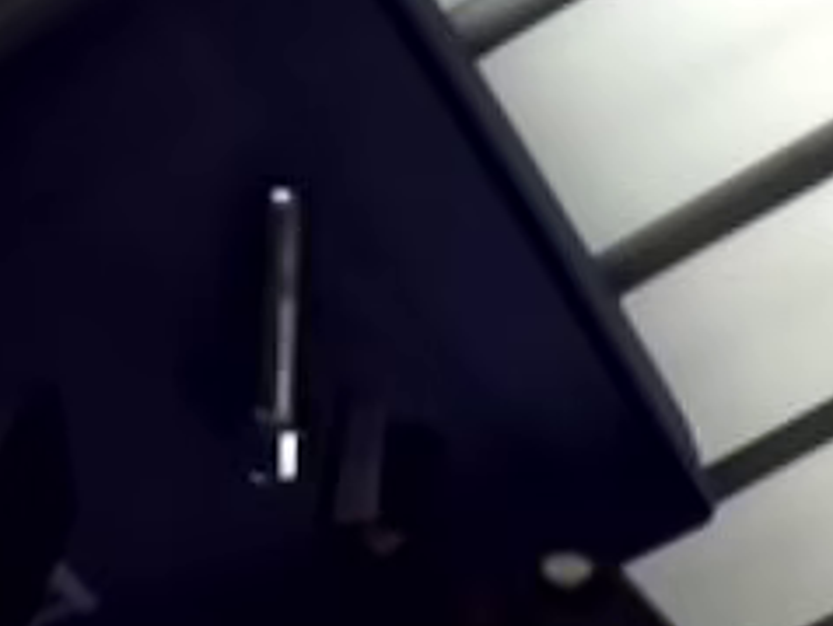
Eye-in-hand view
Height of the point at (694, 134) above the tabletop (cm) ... 0.0
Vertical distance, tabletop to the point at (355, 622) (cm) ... 11.5
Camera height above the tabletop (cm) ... 20.8
